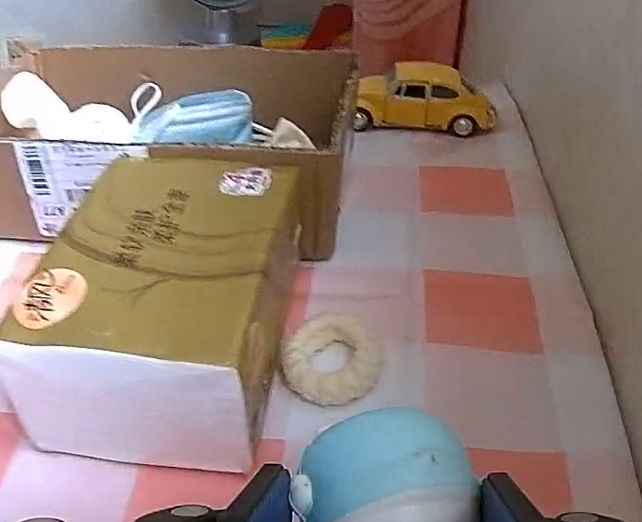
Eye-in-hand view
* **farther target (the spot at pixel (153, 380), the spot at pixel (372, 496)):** spot at pixel (153, 380)
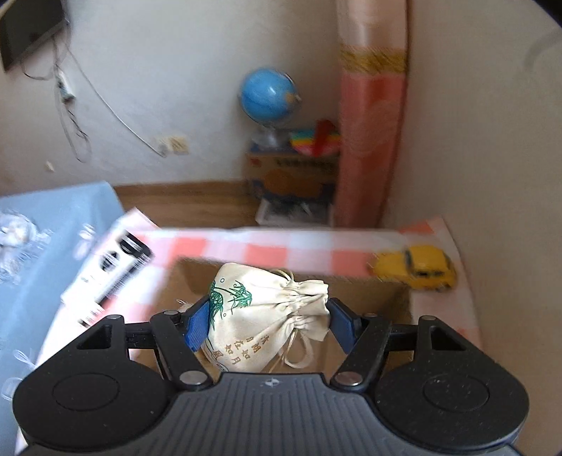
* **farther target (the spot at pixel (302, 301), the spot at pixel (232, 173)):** spot at pixel (232, 173)
